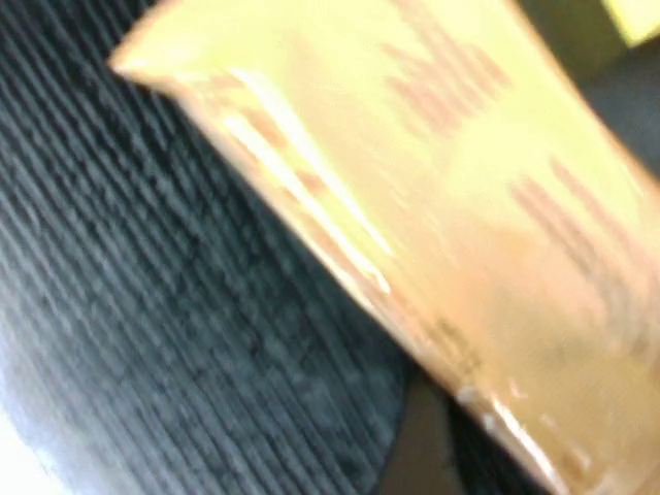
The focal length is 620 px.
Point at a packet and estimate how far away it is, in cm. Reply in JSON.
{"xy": [416, 134], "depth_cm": 12.1}
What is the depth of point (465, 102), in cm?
12.2
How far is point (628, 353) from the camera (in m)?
0.122
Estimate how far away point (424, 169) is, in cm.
12.0
